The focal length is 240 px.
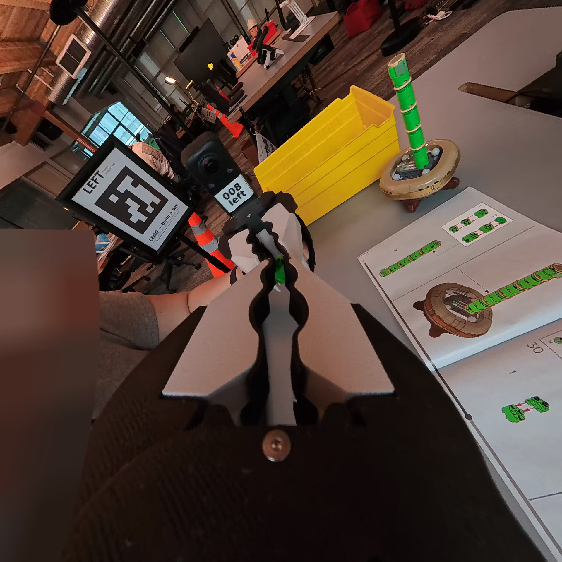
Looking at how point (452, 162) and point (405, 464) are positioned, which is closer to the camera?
point (405, 464)

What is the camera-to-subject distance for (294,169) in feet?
1.99

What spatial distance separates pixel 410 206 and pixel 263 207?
9.47 inches

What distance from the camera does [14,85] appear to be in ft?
15.01

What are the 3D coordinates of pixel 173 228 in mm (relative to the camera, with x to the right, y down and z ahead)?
(-391, -190, 858)

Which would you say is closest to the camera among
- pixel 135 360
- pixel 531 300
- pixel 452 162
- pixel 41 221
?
pixel 531 300

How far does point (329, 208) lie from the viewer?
1.594ft

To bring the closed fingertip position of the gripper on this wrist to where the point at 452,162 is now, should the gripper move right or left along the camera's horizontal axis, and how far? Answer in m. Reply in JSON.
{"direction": "right", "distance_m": 0.226}

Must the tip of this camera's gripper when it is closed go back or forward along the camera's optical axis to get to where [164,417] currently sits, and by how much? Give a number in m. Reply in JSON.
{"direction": "back", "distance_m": 0.094}

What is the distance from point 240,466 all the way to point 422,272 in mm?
325

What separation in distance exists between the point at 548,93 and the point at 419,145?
0.21 m

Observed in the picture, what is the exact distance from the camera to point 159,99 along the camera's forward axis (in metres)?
2.03

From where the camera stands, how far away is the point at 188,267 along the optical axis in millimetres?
2660

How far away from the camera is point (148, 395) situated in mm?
64

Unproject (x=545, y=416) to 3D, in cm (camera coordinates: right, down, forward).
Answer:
(20.7, 10.6, 18.4)

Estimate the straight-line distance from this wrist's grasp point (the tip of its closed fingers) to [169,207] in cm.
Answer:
82.3

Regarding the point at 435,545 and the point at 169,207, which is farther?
the point at 169,207

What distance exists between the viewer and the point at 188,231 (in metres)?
3.31

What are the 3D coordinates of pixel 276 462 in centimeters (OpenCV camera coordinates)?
(-0.1, 3.7, 4.8)

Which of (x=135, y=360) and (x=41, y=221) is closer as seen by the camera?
(x=135, y=360)

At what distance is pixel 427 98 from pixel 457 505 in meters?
0.67

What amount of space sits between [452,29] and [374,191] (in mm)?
2739

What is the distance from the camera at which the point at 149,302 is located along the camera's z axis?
43.9cm

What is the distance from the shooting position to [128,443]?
54 millimetres

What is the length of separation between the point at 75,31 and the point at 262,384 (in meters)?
7.22

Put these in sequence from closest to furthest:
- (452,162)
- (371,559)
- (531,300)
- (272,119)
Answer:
(371,559) → (531,300) → (452,162) → (272,119)

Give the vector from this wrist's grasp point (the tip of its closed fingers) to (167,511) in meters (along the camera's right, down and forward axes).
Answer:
(-0.018, 0.054, -0.112)
